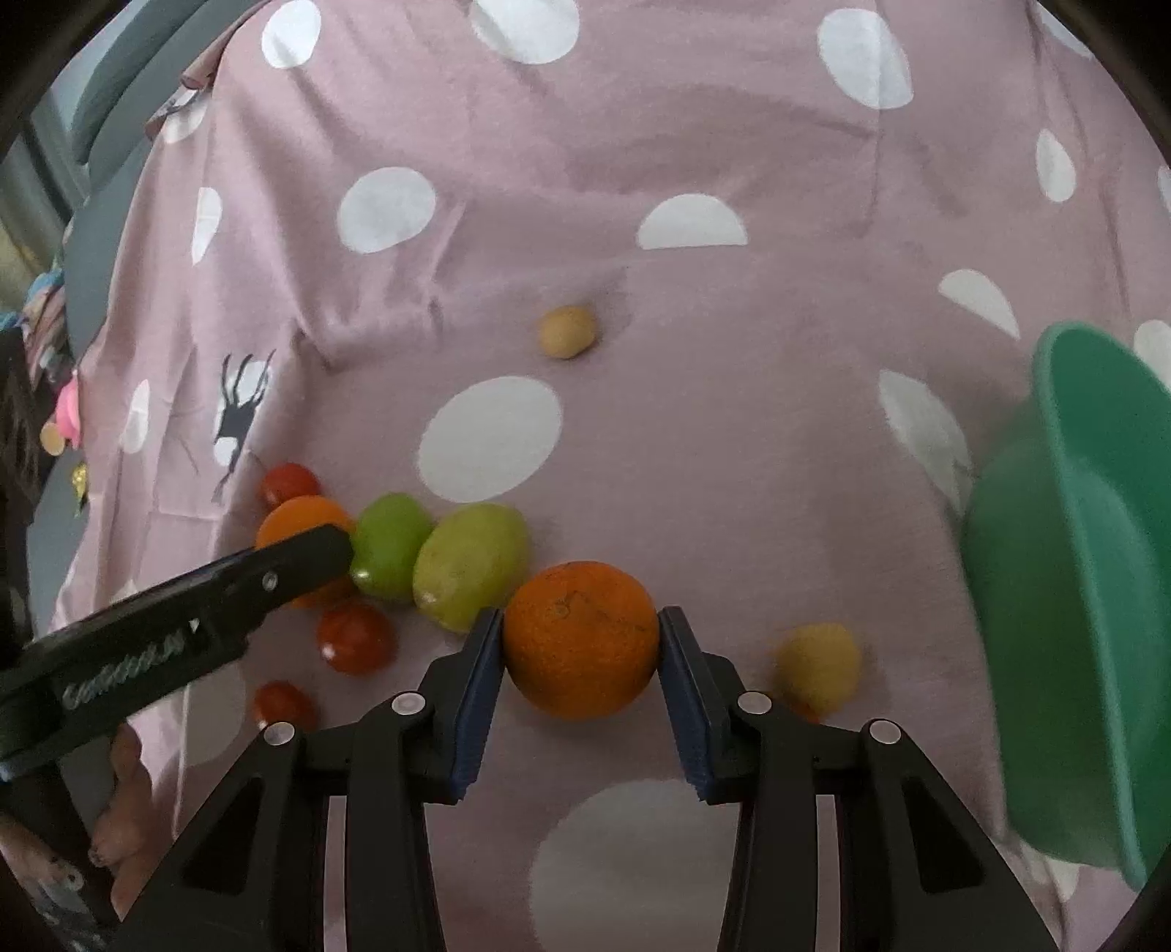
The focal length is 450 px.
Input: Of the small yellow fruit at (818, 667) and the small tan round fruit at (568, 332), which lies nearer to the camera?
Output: the small yellow fruit
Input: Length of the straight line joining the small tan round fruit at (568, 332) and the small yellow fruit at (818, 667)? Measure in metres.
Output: 0.173m
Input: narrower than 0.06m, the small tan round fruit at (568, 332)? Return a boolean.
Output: true
